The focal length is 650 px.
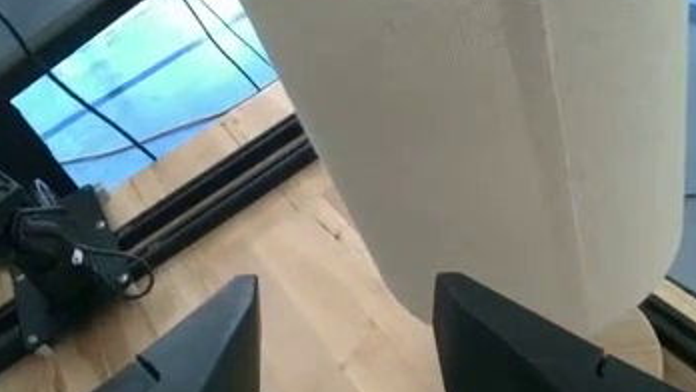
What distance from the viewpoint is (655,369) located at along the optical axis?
1.365ft

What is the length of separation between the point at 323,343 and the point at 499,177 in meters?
0.354

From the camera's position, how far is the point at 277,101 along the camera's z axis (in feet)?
2.695

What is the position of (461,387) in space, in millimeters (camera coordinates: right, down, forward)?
(16, 27, 94)

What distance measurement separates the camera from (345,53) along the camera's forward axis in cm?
19.9

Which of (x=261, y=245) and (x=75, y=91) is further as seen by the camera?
(x=75, y=91)

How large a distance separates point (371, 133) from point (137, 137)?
97.01 inches

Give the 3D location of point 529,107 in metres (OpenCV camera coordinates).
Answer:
(0.055, -0.027, 0.202)

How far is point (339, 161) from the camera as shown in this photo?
0.262 meters

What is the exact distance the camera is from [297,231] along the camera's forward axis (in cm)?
64.9

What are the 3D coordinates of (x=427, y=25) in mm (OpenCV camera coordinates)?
(22, -47, 181)

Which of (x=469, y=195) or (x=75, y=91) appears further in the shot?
(x=75, y=91)

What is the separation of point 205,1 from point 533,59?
3251 mm

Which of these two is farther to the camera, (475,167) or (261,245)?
(261,245)

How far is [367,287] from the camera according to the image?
1.882 ft

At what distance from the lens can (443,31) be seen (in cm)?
18.2

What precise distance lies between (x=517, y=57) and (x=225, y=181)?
0.576 metres

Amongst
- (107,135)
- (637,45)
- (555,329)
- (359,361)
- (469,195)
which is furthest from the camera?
(107,135)

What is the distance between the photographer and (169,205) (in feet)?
2.363

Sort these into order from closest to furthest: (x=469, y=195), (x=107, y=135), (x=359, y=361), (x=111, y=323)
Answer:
(x=469, y=195) → (x=359, y=361) → (x=111, y=323) → (x=107, y=135)

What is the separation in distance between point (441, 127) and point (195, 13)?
3.214 m

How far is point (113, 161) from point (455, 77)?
2.439 m

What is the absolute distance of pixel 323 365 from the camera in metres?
0.531
